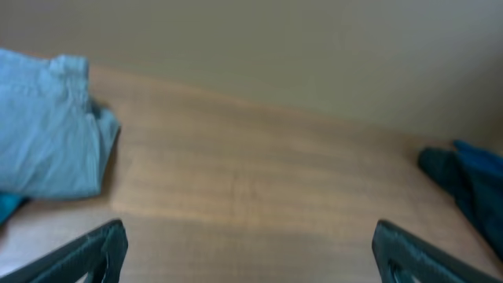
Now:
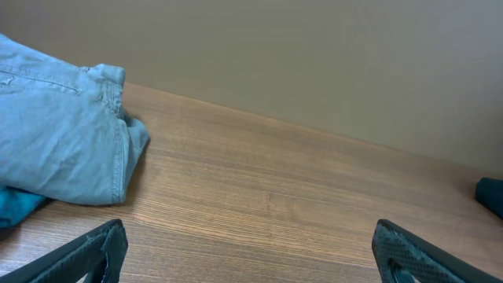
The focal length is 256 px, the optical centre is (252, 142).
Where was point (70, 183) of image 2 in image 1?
[47, 183]
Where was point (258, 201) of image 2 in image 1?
[223, 183]
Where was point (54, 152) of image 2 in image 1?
[28, 156]
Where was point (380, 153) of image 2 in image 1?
[340, 127]
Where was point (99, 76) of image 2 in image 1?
[61, 71]
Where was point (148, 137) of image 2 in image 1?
[118, 127]
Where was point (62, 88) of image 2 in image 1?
[25, 90]
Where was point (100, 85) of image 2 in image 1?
[63, 81]
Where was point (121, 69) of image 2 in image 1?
[83, 59]
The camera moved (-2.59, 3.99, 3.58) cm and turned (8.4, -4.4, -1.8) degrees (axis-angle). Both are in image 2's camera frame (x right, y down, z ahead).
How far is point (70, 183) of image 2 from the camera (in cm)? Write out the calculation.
Match in image 1: (47, 183)
Lens distortion: small
With the camera's turn undone = (47, 183) rotated by (-8.4, 4.4, 1.8) degrees = (70, 213)
Disparity in y = 213 - 183 = 30 px
Pixels from centre = 213 - 142 = 71 px
Depth = (focal length * move down - pixels from centre * move ahead) / disparity = (256 * 3.99 - 71 * 3.58) / 30 = (1021.44 - 254.18) / 30 = 767.26 / 30 = 25.6 cm
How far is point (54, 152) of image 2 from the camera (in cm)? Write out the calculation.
Match in image 1: (28, 156)
Lens distortion: small
With the camera's turn undone = (28, 156) rotated by (-8.4, 4.4, 1.8) degrees = (56, 186)
Disparity in y = 186 - 152 = 34 px
Pixels from centre = 186 - 142 = 44 px
Depth = (focal length * move down - pixels from centre * move ahead) / disparity = (256 * 3.99 - 44 * 3.58) / 34 = (1021.44 - 157.52) / 34 = 863.92 / 34 = 25.4 cm
